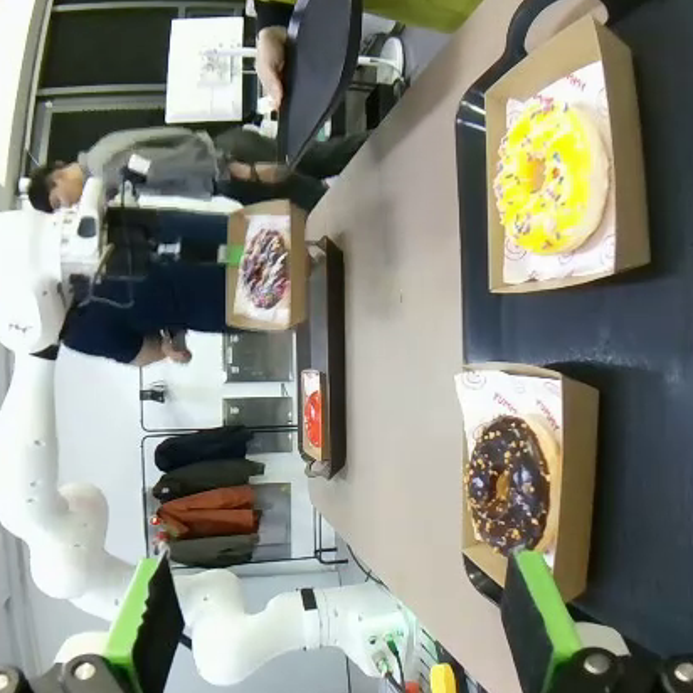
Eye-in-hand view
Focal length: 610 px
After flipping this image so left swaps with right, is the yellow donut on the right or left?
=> Left
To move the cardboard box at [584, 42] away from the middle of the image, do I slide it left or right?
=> Right
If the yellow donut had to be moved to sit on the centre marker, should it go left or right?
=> Left
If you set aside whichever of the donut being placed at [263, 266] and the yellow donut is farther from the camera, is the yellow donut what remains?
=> Yes
